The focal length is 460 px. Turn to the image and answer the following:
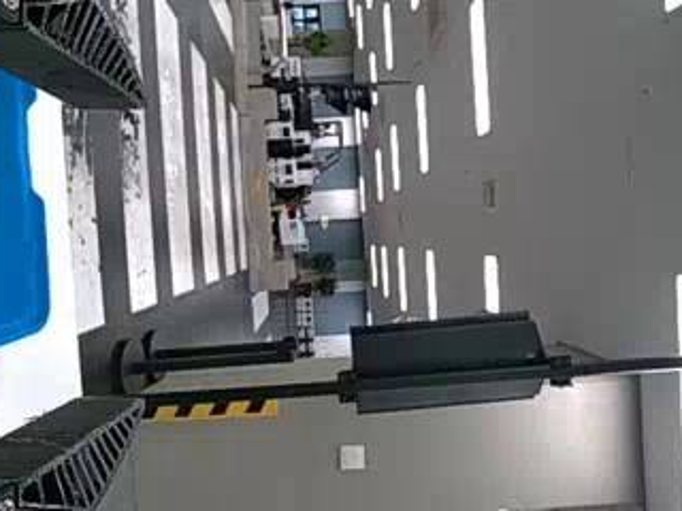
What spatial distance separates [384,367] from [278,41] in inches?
324.96

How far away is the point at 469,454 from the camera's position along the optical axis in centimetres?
238.8

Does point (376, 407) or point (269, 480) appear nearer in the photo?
point (376, 407)

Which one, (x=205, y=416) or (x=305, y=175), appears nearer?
(x=205, y=416)

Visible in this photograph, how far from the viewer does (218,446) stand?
231.6 cm

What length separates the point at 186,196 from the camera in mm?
3668

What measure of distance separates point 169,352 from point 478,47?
12.427 ft

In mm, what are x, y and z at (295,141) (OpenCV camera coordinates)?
(-933, -2293, 9222)

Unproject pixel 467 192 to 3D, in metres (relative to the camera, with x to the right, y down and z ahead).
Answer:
(1.325, -0.663, 4.908)

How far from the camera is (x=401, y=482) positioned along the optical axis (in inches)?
93.24

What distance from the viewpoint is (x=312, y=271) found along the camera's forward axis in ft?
39.90

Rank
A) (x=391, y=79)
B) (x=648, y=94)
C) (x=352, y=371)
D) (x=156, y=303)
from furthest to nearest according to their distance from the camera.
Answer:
1. (x=391, y=79)
2. (x=156, y=303)
3. (x=648, y=94)
4. (x=352, y=371)

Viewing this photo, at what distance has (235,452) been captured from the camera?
232.2 cm

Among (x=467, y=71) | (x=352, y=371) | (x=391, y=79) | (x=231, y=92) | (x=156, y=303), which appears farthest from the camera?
(x=391, y=79)

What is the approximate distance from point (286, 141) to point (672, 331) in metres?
7.75

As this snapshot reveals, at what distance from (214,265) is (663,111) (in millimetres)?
3590

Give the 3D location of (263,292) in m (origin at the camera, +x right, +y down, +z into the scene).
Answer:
(-1.275, 0.607, 7.466)

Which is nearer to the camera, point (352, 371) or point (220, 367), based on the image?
point (352, 371)

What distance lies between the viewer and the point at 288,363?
7.930ft

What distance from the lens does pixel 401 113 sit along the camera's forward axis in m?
7.89

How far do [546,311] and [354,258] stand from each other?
8915 millimetres

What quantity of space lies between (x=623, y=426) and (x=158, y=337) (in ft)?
8.57

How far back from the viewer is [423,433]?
93.52 inches
